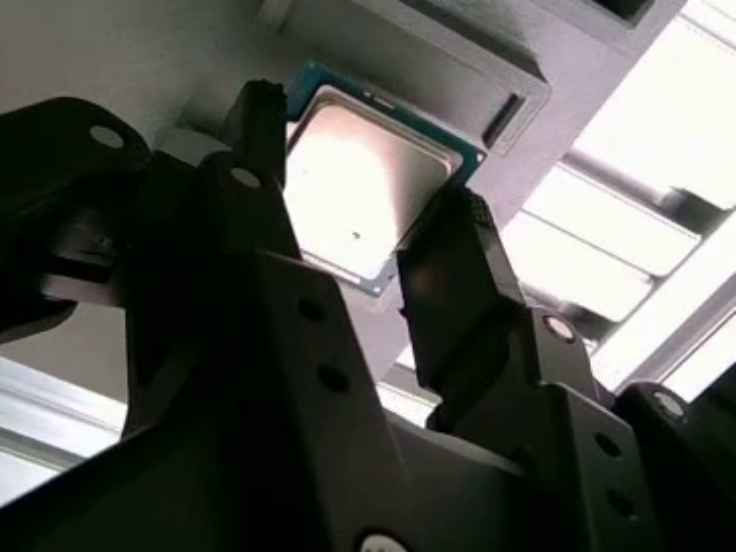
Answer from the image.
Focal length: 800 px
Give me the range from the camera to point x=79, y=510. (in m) From the viewpoint of this photo, point x=79, y=510 is 0.063 m away.
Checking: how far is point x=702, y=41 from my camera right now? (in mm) Relative to the camera, point x=702, y=41 sits at a depth of 173 mm.
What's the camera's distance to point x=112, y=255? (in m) In camera coordinates, point x=112, y=255 has a depth of 0.109 m.
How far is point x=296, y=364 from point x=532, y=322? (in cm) Measured in 3D, the distance from point x=296, y=364 to point x=532, y=322 is 5.4 cm.
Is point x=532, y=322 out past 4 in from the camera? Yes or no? Yes.
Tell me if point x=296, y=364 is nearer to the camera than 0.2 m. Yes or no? Yes.
